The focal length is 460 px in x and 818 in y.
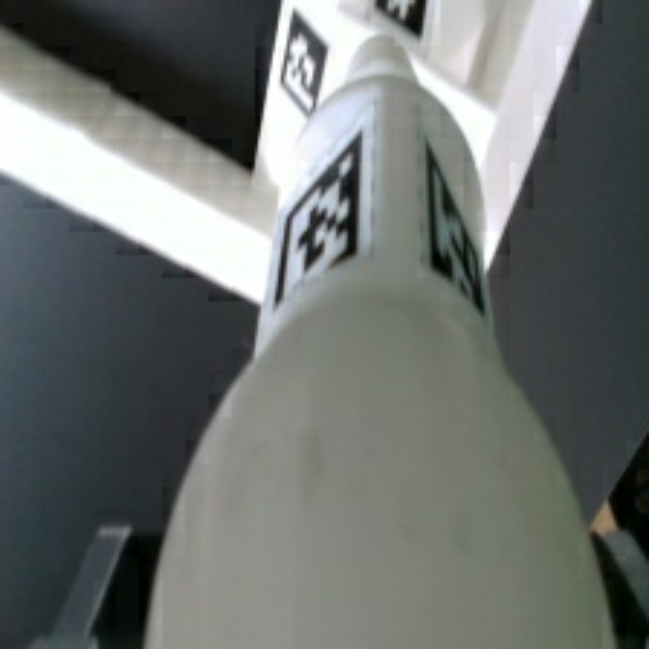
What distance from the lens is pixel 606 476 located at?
0.30m

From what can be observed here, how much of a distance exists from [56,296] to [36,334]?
0.02m

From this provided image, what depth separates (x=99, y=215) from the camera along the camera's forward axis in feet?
0.63

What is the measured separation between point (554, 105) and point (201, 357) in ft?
0.64

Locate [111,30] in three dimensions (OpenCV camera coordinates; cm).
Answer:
(-9.4, -7.0, 19.9)

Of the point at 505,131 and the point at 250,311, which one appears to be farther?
the point at 250,311

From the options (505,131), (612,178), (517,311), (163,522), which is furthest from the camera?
(163,522)

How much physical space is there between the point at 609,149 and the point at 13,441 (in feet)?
1.13

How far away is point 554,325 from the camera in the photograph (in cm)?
25.7

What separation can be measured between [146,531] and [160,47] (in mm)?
188

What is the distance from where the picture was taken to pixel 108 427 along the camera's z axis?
27.6cm

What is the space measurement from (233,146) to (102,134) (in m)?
0.06

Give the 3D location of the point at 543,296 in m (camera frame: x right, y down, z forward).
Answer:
(0.117, -0.007, 0.250)

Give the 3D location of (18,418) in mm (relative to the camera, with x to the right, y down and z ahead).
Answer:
(-184, 33, 273)

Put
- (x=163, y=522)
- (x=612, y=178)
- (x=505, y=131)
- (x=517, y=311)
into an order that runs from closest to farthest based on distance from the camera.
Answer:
(x=505, y=131) → (x=612, y=178) → (x=517, y=311) → (x=163, y=522)

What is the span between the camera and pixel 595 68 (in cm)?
20.9

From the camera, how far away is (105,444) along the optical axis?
0.28m

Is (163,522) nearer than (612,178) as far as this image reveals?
No

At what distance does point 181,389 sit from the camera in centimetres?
26.7

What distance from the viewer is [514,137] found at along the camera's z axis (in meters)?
0.18

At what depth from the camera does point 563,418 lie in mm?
280

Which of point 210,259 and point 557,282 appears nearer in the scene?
point 210,259

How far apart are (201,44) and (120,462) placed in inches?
6.40
